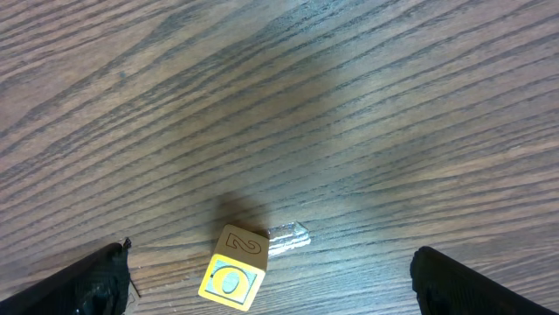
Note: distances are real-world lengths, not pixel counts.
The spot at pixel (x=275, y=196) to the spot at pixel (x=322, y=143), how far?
The distance is about 4.2cm.
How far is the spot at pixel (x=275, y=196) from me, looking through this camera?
Roughly 16.8cm.
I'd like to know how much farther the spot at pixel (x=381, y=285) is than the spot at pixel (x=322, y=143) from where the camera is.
The spot at pixel (x=381, y=285) is 2.8cm farther back.
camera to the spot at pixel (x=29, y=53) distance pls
Its depth is about 15.0cm.
